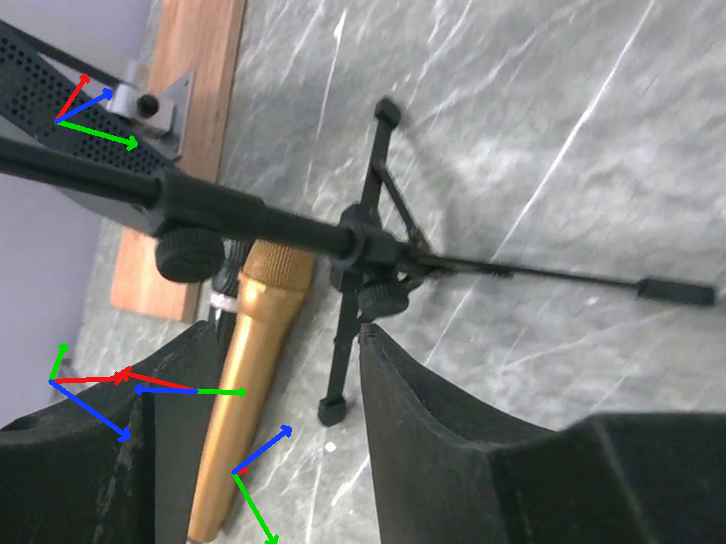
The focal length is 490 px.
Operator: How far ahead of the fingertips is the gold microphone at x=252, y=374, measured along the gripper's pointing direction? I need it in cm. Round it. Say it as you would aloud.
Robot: eight centimetres
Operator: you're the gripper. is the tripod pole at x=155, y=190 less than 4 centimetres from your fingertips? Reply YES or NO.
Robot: NO
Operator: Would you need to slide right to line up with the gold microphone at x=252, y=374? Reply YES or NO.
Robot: NO
